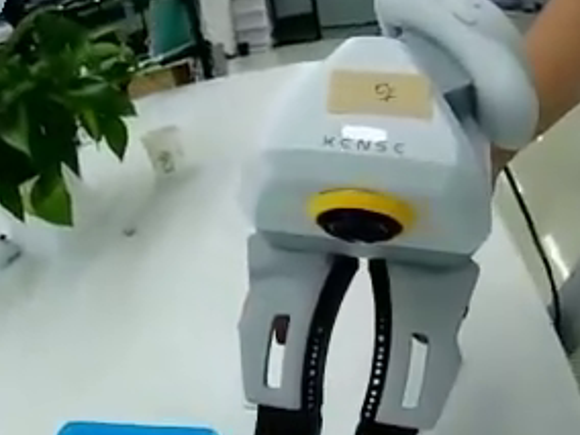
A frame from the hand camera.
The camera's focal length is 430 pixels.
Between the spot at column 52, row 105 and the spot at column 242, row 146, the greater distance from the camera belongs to the spot at column 242, row 146.
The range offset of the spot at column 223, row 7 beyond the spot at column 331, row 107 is 5.585 meters.
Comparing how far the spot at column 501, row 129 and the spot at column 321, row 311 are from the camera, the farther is the spot at column 321, row 311.
